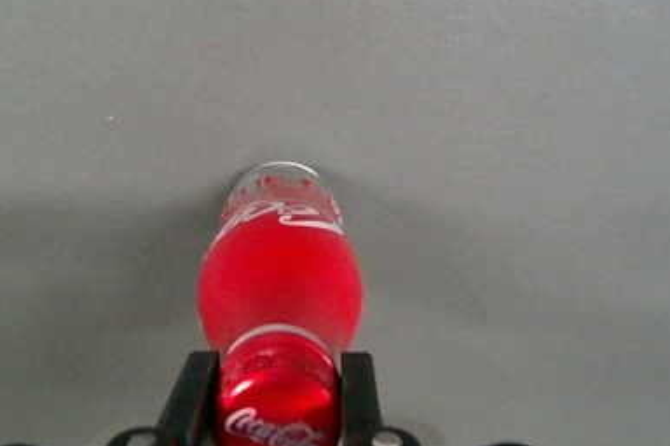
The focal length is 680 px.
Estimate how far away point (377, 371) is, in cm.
34.6
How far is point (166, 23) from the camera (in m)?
0.315
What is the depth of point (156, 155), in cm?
32.3
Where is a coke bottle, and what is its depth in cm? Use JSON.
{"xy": [280, 293], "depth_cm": 16.2}
